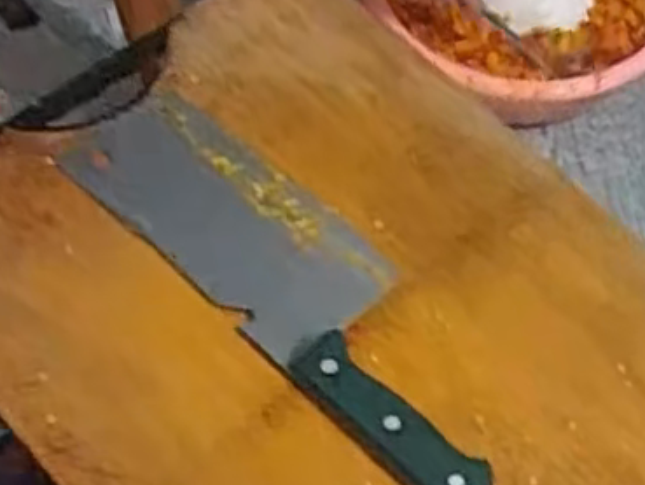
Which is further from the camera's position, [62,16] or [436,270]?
[62,16]

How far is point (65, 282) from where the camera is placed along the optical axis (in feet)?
1.78

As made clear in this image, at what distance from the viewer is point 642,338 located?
1.701 ft

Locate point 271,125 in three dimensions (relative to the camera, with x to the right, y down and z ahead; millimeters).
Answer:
(-25, -60, 581)

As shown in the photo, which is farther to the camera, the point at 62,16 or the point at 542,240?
the point at 62,16

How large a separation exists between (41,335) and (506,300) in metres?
0.22

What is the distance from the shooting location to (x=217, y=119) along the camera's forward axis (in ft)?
1.92

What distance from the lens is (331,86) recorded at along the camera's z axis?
595mm

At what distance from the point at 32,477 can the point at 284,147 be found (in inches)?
16.07

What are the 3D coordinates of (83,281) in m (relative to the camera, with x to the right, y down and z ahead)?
(-0.115, 0.019, 0.543)

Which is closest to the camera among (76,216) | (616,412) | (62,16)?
(616,412)

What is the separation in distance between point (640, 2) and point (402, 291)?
0.71m

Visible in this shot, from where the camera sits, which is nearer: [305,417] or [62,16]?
[305,417]

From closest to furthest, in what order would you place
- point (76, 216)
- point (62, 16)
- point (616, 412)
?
1. point (616, 412)
2. point (76, 216)
3. point (62, 16)

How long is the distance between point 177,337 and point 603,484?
8.33 inches

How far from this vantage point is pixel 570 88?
1.02m

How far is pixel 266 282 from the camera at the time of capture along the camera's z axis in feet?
1.75

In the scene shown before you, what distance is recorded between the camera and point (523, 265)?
0.54 meters

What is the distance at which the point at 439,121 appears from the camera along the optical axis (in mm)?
588

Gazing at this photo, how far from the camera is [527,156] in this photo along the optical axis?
0.57m

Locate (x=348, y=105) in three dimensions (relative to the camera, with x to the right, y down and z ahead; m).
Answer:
(0.015, -0.073, 0.594)

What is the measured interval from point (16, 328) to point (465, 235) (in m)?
0.22

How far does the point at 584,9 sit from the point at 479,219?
664 millimetres
